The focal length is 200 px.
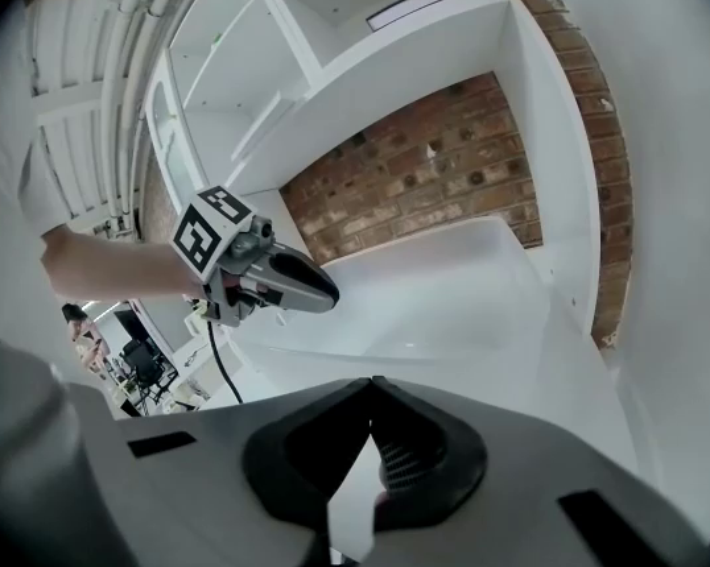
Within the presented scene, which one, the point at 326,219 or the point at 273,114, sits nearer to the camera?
the point at 273,114

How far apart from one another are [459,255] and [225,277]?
32.8cm

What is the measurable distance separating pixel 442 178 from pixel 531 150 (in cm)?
23.1

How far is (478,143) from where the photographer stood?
0.378 metres

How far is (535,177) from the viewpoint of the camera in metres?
0.302

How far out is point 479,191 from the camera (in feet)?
1.431

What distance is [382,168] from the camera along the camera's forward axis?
527 millimetres

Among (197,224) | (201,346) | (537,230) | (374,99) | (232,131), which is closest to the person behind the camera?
(197,224)

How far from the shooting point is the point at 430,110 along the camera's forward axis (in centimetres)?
38.8

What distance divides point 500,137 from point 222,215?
58.6 centimetres

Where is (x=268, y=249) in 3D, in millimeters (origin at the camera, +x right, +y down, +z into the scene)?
(-108, -41, 238)

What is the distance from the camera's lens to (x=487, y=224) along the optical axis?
0.244 m

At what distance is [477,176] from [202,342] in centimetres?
197.5

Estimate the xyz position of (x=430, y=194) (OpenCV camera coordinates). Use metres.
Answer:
(0.208, -0.249, 0.503)

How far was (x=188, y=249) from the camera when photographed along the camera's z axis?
171 mm

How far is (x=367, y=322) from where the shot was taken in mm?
474

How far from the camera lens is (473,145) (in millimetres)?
388

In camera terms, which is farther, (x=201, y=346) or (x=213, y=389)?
(x=201, y=346)

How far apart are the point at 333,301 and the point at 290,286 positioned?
49 millimetres

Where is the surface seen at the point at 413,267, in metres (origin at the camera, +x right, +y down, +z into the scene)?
(0.107, -0.030, 0.354)

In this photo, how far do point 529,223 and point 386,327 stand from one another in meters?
0.475

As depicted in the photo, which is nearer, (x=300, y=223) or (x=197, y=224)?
(x=197, y=224)

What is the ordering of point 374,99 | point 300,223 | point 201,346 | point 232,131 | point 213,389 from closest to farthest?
point 374,99, point 232,131, point 300,223, point 213,389, point 201,346
